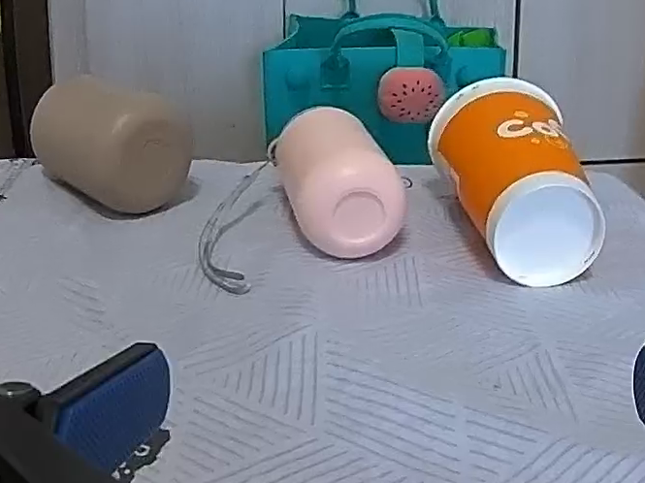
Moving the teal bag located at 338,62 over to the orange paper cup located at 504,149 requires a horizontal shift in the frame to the right.
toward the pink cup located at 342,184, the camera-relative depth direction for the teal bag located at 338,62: closer
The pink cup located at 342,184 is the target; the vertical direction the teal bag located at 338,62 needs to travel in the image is down.
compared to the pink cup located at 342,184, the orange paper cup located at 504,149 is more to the right in this shot.
